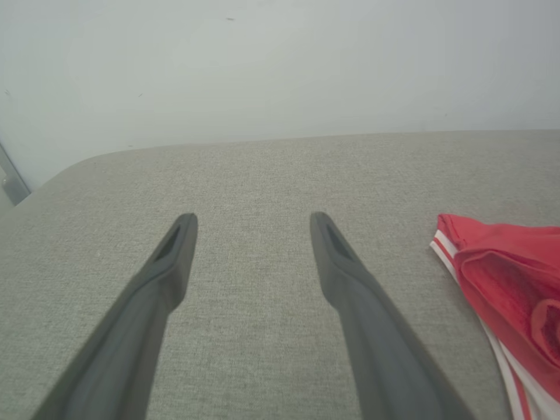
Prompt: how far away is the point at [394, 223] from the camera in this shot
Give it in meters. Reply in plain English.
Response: From the lens, the point at [394, 223] is about 0.257 m away.

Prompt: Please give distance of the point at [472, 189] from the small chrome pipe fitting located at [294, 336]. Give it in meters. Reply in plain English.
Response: I can't see the small chrome pipe fitting here.

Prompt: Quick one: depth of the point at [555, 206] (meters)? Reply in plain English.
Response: Along the camera's viewing axis, the point at [555, 206] is 0.263 m out.

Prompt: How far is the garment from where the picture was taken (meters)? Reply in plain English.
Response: Along the camera's viewing axis, the garment is 0.156 m out.

